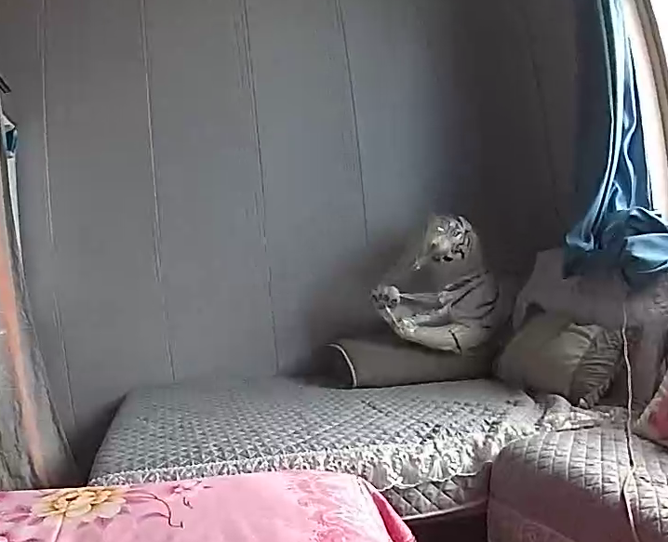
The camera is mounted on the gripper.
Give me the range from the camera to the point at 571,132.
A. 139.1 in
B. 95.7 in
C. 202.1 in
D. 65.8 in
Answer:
B
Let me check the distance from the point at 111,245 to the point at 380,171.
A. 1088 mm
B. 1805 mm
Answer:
A
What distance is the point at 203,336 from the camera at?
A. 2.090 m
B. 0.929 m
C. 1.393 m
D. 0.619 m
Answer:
A
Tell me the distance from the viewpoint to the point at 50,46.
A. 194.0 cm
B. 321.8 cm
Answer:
A
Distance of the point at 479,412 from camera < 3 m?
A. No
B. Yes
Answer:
B
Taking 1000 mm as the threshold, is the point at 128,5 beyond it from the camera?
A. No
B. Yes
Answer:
B
